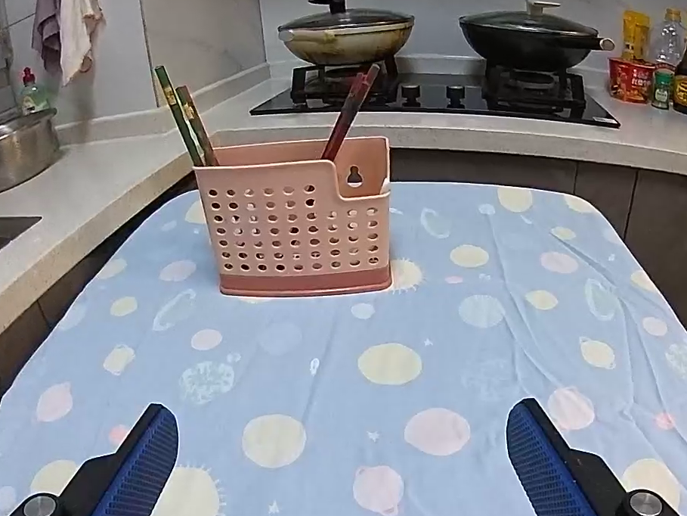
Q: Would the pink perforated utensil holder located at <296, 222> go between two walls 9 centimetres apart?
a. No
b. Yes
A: a.
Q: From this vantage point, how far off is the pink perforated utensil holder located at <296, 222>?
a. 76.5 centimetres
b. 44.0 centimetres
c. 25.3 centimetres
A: b.
